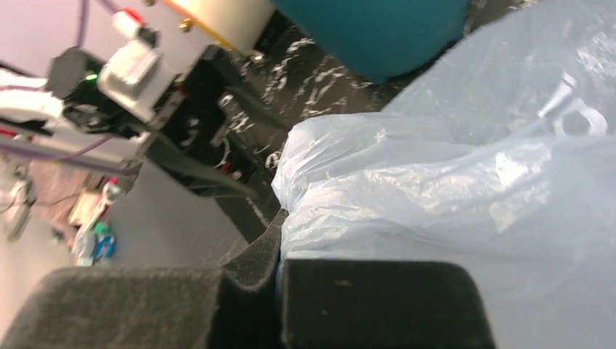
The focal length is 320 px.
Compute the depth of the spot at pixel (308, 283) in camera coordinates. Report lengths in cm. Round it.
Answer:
Approximately 3 cm.
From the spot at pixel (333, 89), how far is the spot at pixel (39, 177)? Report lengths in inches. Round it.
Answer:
They're about 38 in apart.
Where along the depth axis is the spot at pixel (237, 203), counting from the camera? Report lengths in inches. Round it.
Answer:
Roughly 24 in.
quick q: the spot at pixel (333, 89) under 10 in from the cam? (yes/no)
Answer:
No.
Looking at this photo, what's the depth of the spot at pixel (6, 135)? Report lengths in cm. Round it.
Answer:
About 64 cm from the camera.
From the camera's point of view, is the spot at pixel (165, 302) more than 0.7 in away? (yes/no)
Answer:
Yes.
